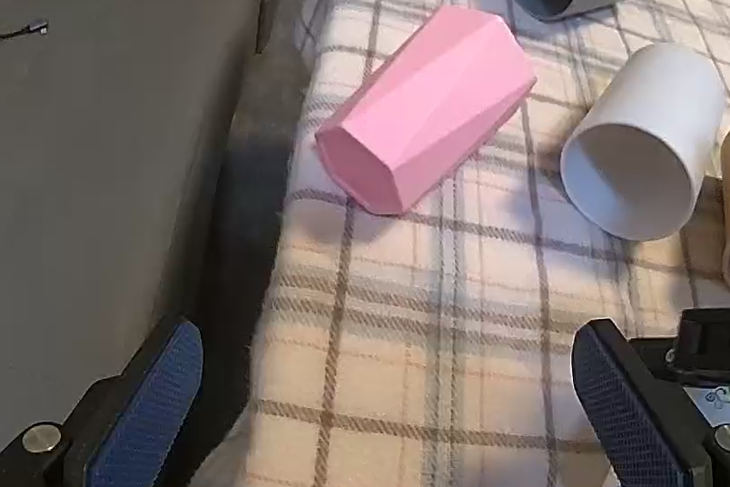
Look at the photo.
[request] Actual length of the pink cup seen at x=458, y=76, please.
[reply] I'd put the pink cup seen at x=458, y=76 at 107 millimeters.
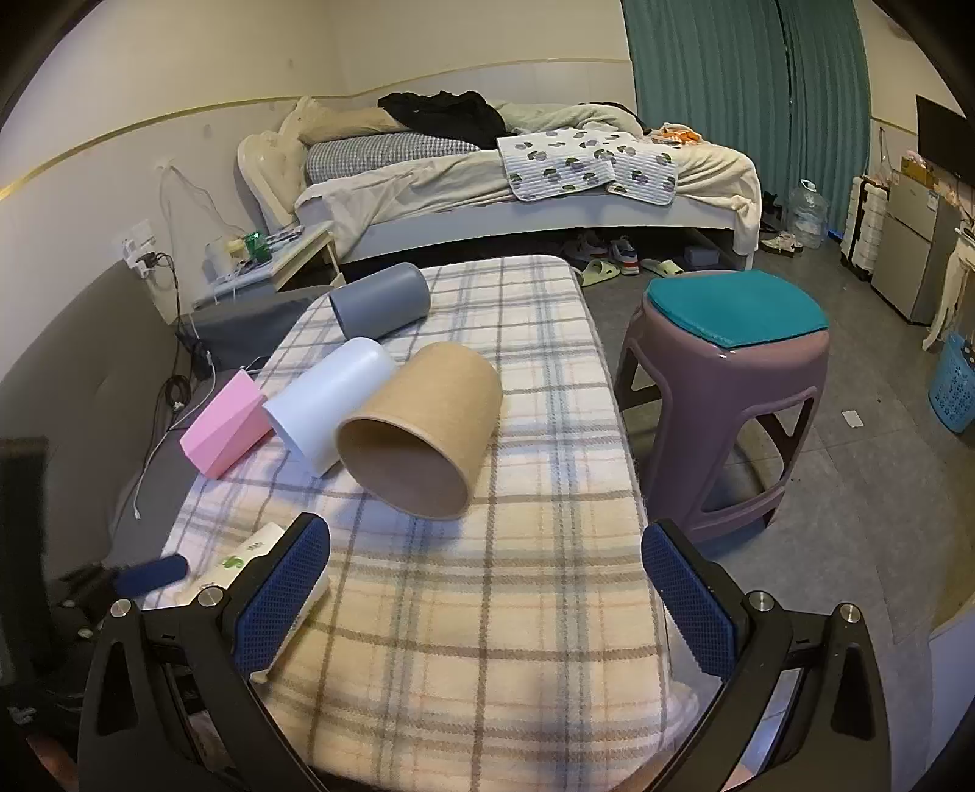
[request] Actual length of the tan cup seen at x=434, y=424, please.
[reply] I'd put the tan cup seen at x=434, y=424 at 114 millimeters.
